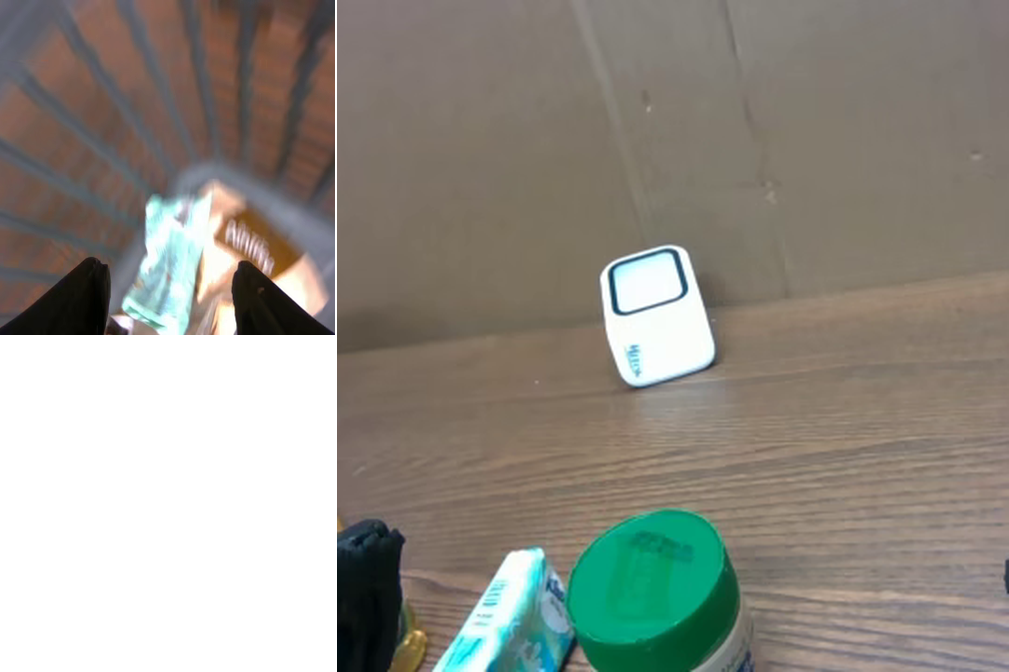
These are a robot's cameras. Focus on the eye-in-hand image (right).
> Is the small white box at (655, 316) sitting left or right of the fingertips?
I'm going with left.
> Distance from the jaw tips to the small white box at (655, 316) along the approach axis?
16.5 inches ahead.
